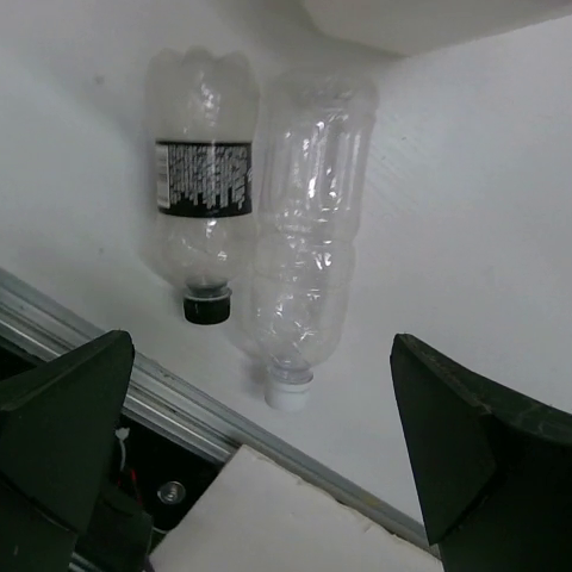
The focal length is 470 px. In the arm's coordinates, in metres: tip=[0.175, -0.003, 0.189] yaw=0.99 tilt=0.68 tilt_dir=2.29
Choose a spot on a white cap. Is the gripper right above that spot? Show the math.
White cap: at (283, 396)
Spot straight below the gripper: (219, 267)
Offset right in the image ~ 0.040 m
Offset up in the image ~ -0.088 m
Image right, in the arm's axes = (cos(yaw), sin(yaw)) = (cos(0.99), sin(0.99)) = (0.549, 0.836)
Image up, in the arm's axes = (-sin(yaw), cos(yaw)) = (-0.836, 0.549)
Move = offset right * image right + offset up * image up = 0.040 * (0.549, 0.836) + (-0.088) * (-0.836, 0.549) = (0.096, -0.015) m
Target = tip + move = (0.175, -0.003) + (0.096, -0.015) = (0.271, -0.018) m
Length of the move = sqrt(0.096**2 + (-0.015)**2) = 0.097 m
Lined up (within 0.02 m)? 0.097 >= 0.02, so no
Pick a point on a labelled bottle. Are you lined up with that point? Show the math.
Labelled bottle: at (204, 95)
Spot straight below the gripper: (219, 267)
Offset right in the image ~ -0.007 m
Offset up in the image ~ 0.094 m
Image right, in the arm's axes = (cos(yaw), sin(yaw)) = (cos(0.99), sin(0.99)) = (0.549, 0.836)
Image up, in the arm's axes = (-sin(yaw), cos(yaw)) = (-0.836, 0.549)
Move = offset right * image right + offset up * image up = -0.007 * (0.549, 0.836) + 0.094 * (-0.836, 0.549) = (-0.082, 0.046) m
Target = tip + move = (0.175, -0.003) + (-0.082, 0.046) = (0.093, 0.043) m
Length of the move = sqrt((-0.082)**2 + 0.046**2) = 0.094 m
Lined up (within 0.02 m)? 0.094 >= 0.02, so no
